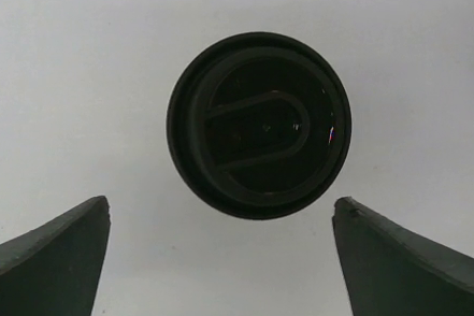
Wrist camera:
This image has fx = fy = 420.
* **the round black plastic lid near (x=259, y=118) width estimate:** 8.5 centimeters
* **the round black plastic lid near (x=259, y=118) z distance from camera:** 18.7 centimeters
